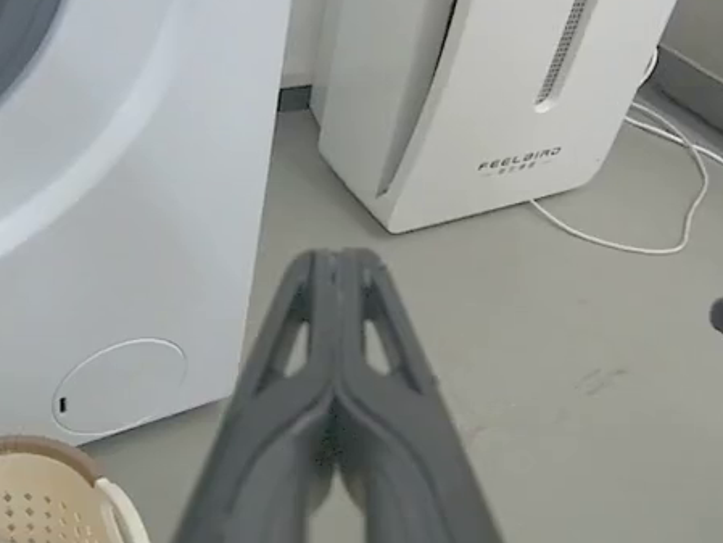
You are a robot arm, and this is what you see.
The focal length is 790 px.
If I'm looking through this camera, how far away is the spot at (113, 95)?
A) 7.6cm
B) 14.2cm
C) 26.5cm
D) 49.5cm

D)

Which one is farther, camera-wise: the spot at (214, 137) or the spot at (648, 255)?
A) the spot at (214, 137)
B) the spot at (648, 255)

B)

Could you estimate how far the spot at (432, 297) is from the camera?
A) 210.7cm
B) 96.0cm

B)

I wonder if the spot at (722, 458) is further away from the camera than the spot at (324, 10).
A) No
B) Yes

A)

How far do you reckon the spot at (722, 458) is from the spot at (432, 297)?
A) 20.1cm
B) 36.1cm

B)

